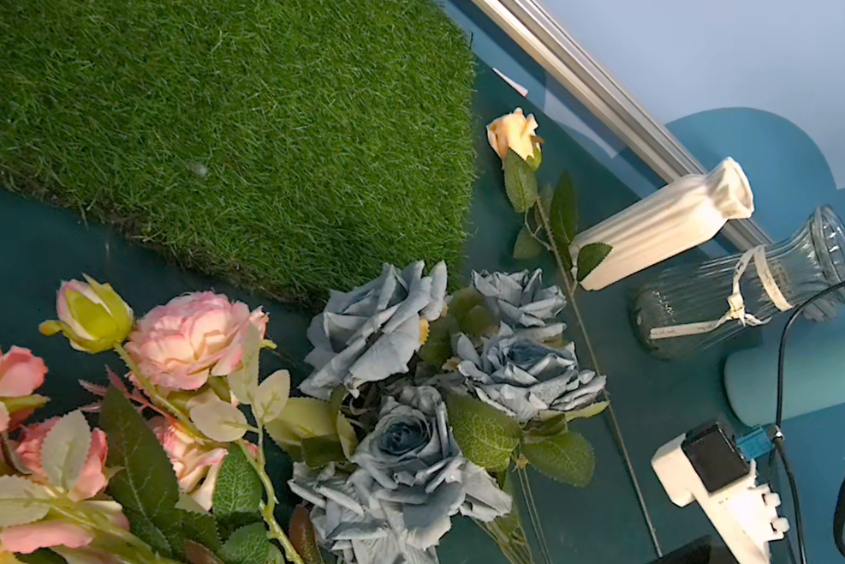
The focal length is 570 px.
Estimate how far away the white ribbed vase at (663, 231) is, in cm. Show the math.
Physical size ≈ 5.7 cm
Edges: (648, 196), (674, 255)
Apparent size = √((674 − 648)² + (255 − 196)²) = 64 px
Distance from the camera = focal length × physical size / apparent size = 570 × 5.7 / 64 = 50.8 cm
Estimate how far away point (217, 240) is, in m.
0.341
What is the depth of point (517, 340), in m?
0.342
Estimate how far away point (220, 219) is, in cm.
34.6
